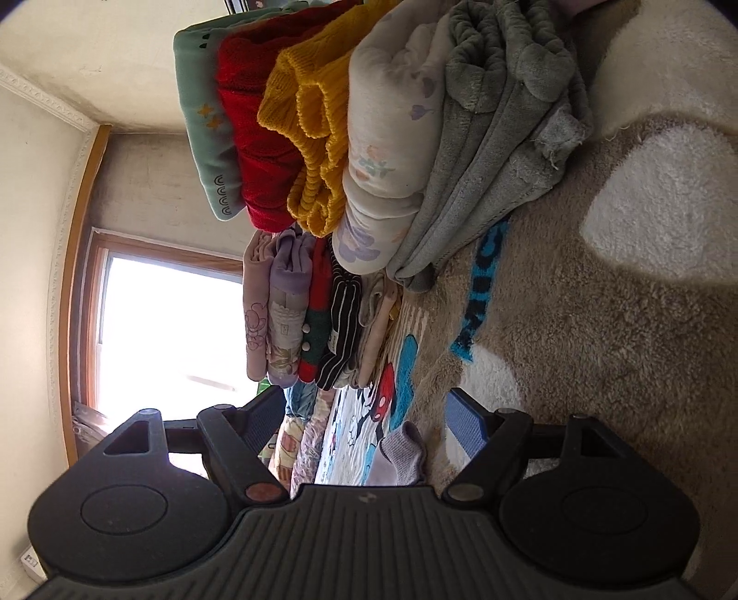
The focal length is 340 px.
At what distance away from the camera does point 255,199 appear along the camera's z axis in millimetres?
267

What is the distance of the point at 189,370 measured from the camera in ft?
6.573

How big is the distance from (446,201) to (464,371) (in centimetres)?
9.8

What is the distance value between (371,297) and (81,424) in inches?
103.76

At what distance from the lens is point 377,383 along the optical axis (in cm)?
49.1

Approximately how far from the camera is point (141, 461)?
55 mm

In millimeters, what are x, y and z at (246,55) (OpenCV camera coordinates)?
(-73, -158, 159)

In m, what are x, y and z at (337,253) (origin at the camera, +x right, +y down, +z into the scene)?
(-0.022, -0.048, 0.285)

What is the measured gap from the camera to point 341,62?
0.142 metres

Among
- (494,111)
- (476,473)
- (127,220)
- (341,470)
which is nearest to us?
(476,473)

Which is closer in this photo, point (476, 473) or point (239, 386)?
point (476, 473)

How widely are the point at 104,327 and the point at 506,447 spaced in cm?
264.7

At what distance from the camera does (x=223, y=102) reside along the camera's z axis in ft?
0.636

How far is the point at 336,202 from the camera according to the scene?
0.785 feet

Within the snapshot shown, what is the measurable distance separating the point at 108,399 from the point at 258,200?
256.4cm

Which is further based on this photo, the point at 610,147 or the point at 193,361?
the point at 193,361

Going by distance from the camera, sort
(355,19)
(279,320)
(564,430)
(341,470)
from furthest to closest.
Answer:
(341,470)
(279,320)
(355,19)
(564,430)

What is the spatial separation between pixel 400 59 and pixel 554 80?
0.068 meters

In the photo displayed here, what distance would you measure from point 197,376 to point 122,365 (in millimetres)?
624

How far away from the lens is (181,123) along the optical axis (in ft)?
5.276

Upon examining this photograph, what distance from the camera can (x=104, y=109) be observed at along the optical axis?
1.311m

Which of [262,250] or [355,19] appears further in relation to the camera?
[262,250]

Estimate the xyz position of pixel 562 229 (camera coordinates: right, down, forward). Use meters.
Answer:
(0.081, -0.033, 0.121)
